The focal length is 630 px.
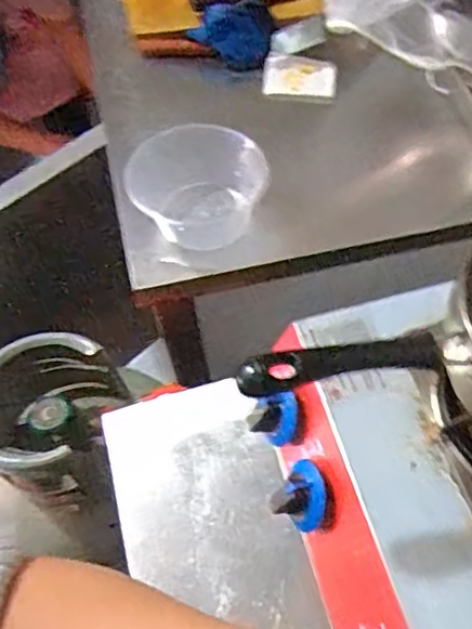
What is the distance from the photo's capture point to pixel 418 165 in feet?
3.495

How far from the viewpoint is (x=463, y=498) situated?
46.9cm

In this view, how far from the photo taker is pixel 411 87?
1014mm

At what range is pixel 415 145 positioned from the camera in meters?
1.068

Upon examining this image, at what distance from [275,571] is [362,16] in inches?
31.27

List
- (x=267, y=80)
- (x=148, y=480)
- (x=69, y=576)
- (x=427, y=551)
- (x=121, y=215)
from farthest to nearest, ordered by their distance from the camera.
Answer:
(x=267, y=80), (x=121, y=215), (x=148, y=480), (x=427, y=551), (x=69, y=576)

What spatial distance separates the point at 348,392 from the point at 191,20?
2.304 ft

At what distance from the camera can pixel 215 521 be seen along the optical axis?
599 millimetres

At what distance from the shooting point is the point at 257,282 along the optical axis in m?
0.802

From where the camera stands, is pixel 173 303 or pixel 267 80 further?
pixel 267 80

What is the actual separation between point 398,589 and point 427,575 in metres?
0.023

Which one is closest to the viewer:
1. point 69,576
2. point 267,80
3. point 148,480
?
point 69,576

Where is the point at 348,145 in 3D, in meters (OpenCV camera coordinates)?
(0.190, -0.282, 1.049)

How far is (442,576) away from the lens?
0.438 metres

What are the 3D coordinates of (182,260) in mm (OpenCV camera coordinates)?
(-62, -66, 793)

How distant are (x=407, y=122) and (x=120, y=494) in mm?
769

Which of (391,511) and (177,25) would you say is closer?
(391,511)

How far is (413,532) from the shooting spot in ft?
1.501

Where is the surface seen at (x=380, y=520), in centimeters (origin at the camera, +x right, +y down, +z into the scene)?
(10.9, 15.5, 46.4)

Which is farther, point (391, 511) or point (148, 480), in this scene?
point (148, 480)

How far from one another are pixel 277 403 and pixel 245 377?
16.9cm

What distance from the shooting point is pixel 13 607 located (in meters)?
0.290

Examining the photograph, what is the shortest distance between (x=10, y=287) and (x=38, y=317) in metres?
0.062
